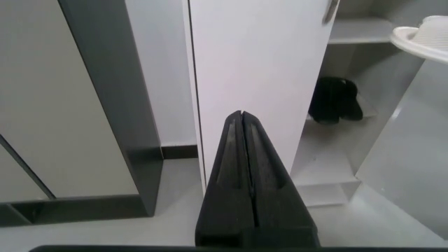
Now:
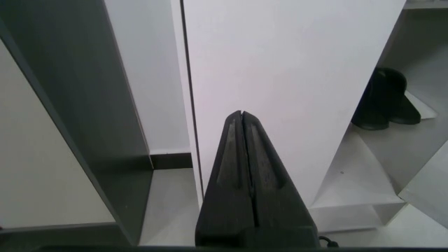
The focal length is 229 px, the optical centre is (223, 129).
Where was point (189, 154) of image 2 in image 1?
[195, 146]
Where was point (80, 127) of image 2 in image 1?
[120, 122]
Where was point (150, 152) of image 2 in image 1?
[161, 145]
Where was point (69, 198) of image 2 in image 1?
[108, 174]
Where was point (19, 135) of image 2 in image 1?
[83, 126]
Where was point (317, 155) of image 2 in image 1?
[287, 142]
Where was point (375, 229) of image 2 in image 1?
[342, 205]
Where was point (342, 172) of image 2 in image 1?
[314, 159]
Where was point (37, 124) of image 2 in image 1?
[96, 119]
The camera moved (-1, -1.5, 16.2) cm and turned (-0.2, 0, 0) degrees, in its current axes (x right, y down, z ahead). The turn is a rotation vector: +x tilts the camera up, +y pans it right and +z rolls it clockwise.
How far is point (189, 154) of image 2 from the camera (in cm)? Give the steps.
Same point in image 1: (195, 146)
Lens distortion: small
Without the rotation = (195, 146) rotated by (0.2, 0, 0) degrees = (195, 145)
Parallax in y = 145 − 154 = -9 px, too small to triangulate
Depth ≈ 73.9 cm
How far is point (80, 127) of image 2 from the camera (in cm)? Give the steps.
Same point in image 1: (120, 122)
Lens distortion: small
Without the rotation = (120, 122) rotated by (0.2, 0, 0) degrees = (120, 121)
Parallax in x = 120 − 80 = 40 px
Pixels from centre = 120 − 223 = -103 px
Depth = (focal length × move right − pixels from centre × move ahead) ÷ parallax = (229 × (-1) − (-103) × 16.2) ÷ 40 = (-229 − (-1668.6)) ÷ 40 = 1439.6 ÷ 40 = 36.0 cm
